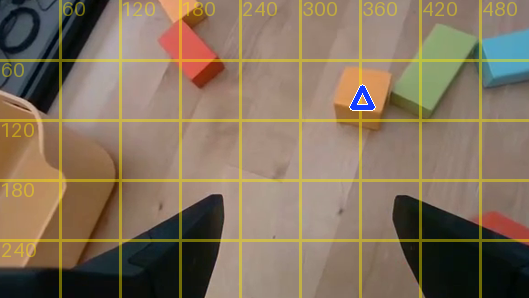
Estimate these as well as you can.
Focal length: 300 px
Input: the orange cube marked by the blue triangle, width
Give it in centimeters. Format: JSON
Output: {"estimate_cm": 3.1}
